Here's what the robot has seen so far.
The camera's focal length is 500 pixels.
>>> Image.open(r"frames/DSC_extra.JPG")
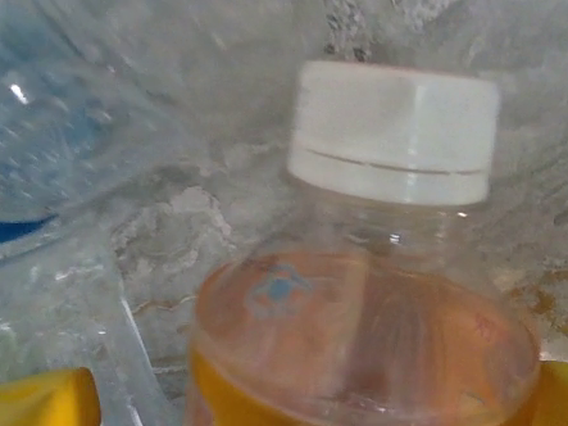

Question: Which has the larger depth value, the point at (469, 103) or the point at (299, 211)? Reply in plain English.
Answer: Farther: the point at (299, 211)

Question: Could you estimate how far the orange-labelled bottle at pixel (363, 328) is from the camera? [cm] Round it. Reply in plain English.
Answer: Close to 8 centimetres.

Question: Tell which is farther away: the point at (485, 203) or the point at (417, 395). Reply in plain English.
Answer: The point at (485, 203) is further.

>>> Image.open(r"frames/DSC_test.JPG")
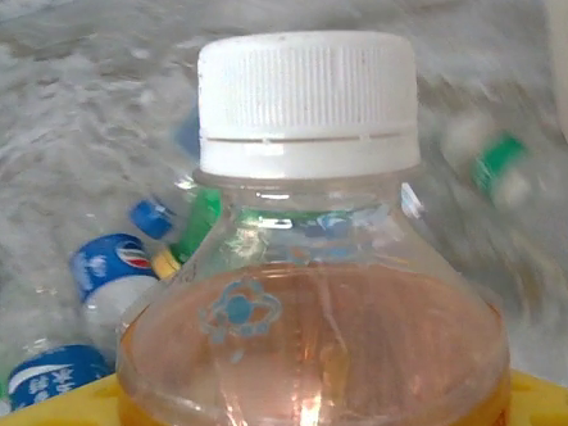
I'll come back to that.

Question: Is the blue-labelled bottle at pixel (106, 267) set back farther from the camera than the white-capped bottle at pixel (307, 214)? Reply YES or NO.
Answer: YES

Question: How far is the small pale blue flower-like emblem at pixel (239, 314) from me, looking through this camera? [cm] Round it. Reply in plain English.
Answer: It's 7 centimetres away.

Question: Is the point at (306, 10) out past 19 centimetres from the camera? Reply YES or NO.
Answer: YES

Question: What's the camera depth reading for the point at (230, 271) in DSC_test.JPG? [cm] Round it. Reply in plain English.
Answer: 8 centimetres from the camera.

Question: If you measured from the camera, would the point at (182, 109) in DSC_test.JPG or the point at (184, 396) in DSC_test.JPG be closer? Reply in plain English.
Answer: The point at (184, 396) in DSC_test.JPG is closer.

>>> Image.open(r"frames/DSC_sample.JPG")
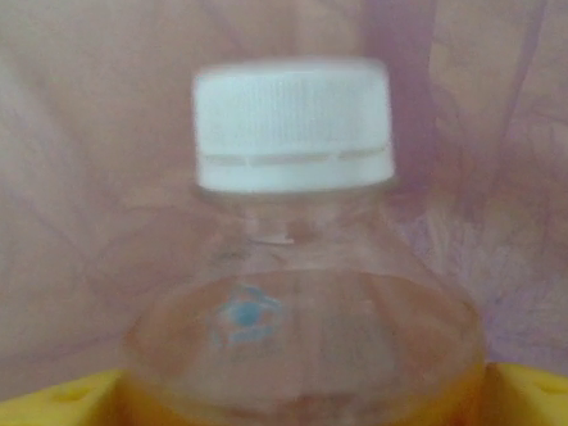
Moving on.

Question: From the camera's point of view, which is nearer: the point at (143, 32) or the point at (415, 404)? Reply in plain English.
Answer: the point at (415, 404)

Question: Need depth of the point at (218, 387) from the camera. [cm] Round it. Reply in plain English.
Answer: It's 8 centimetres away.

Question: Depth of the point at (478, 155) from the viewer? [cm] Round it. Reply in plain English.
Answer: It's about 20 centimetres away.

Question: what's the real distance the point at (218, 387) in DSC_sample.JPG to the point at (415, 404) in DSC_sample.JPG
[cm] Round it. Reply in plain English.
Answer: It comes to 3 centimetres.

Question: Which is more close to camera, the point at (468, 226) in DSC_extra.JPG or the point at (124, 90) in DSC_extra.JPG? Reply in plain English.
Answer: The point at (468, 226) in DSC_extra.JPG, by the look of it.

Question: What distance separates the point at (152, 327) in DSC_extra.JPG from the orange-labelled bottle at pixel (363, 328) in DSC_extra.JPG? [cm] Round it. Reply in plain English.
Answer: Straight line: 9 centimetres.

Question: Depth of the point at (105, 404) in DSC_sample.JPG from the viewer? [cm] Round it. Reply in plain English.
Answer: It's roughly 8 centimetres from the lens.

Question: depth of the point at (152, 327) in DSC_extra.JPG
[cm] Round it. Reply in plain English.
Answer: About 15 centimetres from the camera.

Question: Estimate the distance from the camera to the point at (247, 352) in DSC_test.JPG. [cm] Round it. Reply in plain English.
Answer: The depth is 6 centimetres.

